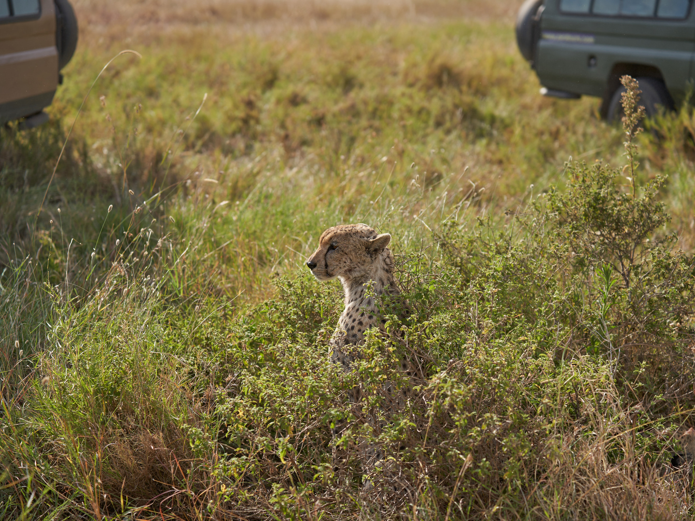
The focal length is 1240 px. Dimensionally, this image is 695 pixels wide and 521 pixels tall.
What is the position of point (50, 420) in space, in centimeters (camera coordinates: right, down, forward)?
(-128, 69, 534)

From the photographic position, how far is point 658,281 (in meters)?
6.81

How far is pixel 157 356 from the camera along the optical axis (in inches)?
243

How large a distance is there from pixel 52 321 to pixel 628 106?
3240 mm

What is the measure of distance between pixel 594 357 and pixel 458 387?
1633mm

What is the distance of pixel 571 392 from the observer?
536 centimetres

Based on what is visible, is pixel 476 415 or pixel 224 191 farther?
pixel 224 191

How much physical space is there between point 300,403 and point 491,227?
3.33 meters

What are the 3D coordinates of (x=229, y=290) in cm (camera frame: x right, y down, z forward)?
(-73, 19, 765)

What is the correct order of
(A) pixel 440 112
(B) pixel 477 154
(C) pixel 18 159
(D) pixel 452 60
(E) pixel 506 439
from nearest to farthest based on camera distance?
(E) pixel 506 439 < (C) pixel 18 159 < (B) pixel 477 154 < (A) pixel 440 112 < (D) pixel 452 60

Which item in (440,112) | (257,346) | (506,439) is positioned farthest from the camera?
(440,112)

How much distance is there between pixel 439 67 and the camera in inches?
733

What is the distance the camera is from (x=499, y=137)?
47.2 ft

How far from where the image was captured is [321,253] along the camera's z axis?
5.84 m

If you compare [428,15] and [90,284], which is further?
[428,15]

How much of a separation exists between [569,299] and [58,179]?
5962 mm

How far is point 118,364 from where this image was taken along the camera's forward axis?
5.60 meters

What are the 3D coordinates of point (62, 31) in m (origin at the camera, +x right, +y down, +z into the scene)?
(-3.08, -2.49, 13.42)

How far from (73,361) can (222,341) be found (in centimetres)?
94

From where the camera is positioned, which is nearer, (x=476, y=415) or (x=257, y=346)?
(x=476, y=415)

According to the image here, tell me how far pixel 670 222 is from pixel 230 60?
556 inches

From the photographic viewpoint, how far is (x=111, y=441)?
532 cm

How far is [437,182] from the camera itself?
10757mm
